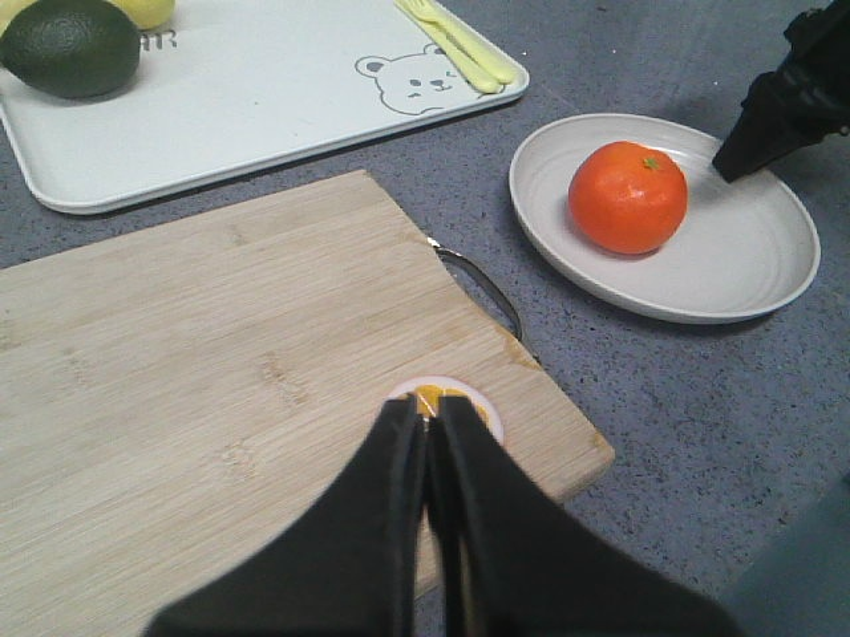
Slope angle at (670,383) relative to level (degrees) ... 0 deg
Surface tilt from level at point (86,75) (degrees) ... 81 deg
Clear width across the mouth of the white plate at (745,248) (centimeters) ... 19.1 centimeters
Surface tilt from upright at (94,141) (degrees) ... 90 deg
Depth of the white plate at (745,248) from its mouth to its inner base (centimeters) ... 2.6 centimeters
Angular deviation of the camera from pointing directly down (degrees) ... 41 deg
